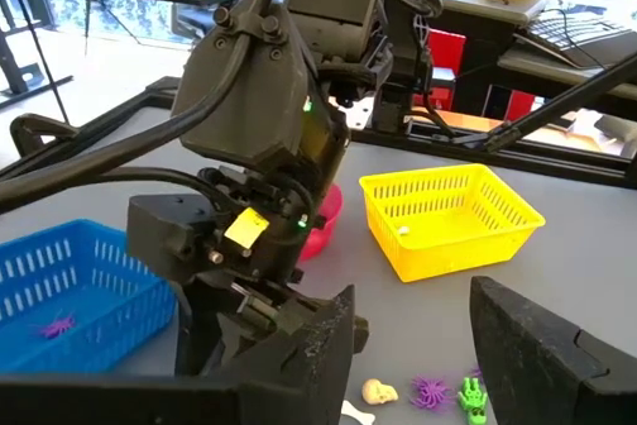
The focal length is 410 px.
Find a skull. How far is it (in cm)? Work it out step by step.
Pixel: (379, 392)
Opposite edges: (362, 391), (396, 391)
Size in the image = 396 - 362 = 34 px
True size: about 2.4 cm
Distance from the camera = focal length * true size / size in the image = 410 * 2.4 / 34 = 28.9 cm
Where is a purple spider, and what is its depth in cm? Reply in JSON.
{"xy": [432, 399], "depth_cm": 28.7}
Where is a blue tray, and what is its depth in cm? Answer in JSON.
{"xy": [62, 273], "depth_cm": 32.0}
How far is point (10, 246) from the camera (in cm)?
28.7
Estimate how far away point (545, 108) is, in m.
0.529
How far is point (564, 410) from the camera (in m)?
0.063
